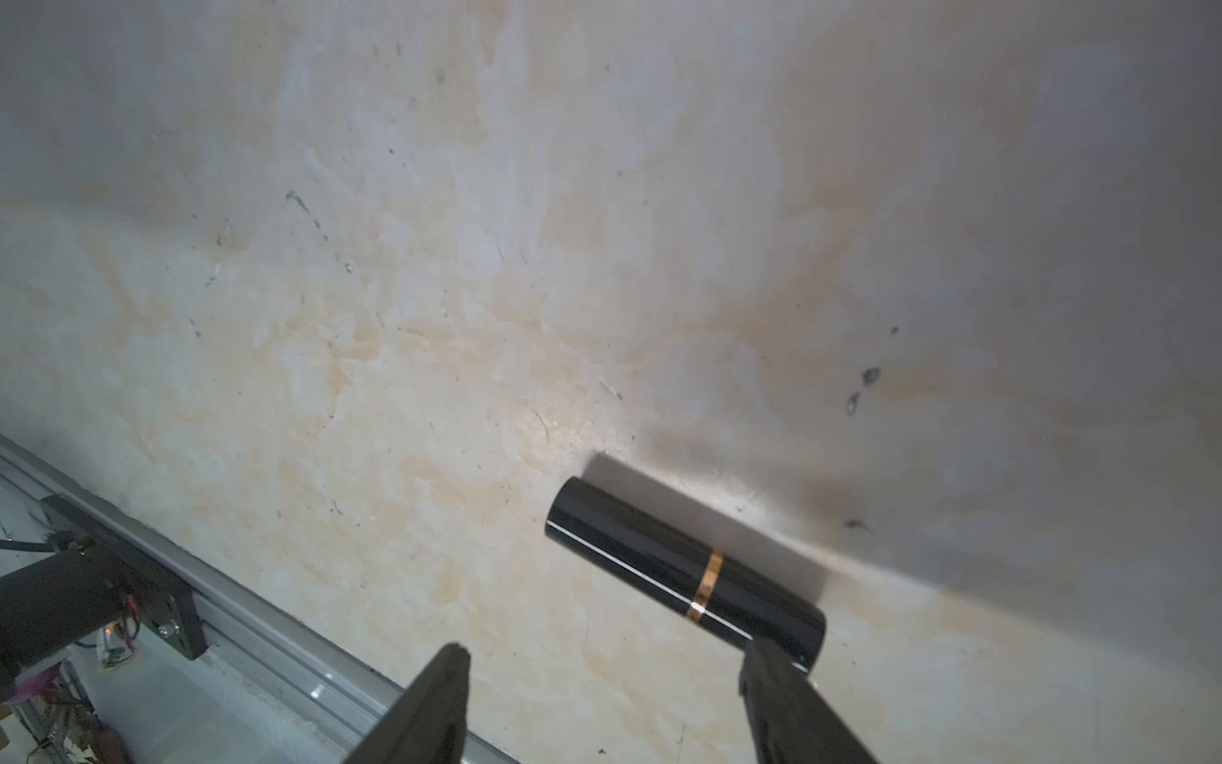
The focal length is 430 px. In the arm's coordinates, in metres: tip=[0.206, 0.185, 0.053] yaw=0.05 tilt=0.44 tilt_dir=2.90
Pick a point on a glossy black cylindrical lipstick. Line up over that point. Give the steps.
Glossy black cylindrical lipstick: pixel (688, 573)
Where the gripper would land: (649, 569)
Offset right in the image ≈ 0.010 m
Offset up in the image ≈ 0.000 m
Image right, in the arm's axes = (cos(yaw), sin(yaw)) = (cos(0.05), sin(0.05)) = (0.999, 0.050)
Image up, in the arm's axes = (-sin(yaw), cos(yaw)) = (-0.050, 0.999)
Move = offset right × image right + offset up × image up = 0.010 × (0.999, 0.050) + 0.000 × (-0.050, 0.999) = (0.010, 0.001) m
New position = tip + move = (0.206, 0.185) + (0.010, 0.001) = (0.216, 0.186) m
Distance to move = √(0.010² + 0.001²) = 0.010 m
Already lined up (within 0.02 m)? 0.010 < 0.02, so yes
